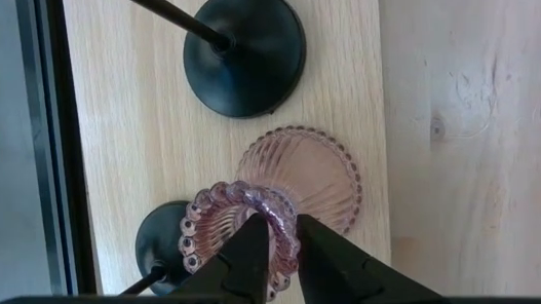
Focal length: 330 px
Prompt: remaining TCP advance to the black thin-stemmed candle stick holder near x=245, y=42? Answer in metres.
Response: The approach-axis offset between the TCP and the black thin-stemmed candle stick holder near x=245, y=42 is 0.078 m.

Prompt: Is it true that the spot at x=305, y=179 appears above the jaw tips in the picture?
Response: Yes.

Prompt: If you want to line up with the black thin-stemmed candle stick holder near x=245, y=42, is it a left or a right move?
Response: The black thin-stemmed candle stick holder near x=245, y=42 is positioned to the gripper's left.

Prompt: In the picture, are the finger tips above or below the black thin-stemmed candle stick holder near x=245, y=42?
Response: The finger tips appear below the black thin-stemmed candle stick holder near x=245, y=42 in the picture.

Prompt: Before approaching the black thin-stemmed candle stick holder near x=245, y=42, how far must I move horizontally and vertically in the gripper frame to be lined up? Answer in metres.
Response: The alignment correction needed for the black thin-stemmed candle stick holder near x=245, y=42 in the end effector's frame is 0.014 m left and 0.058 m up.

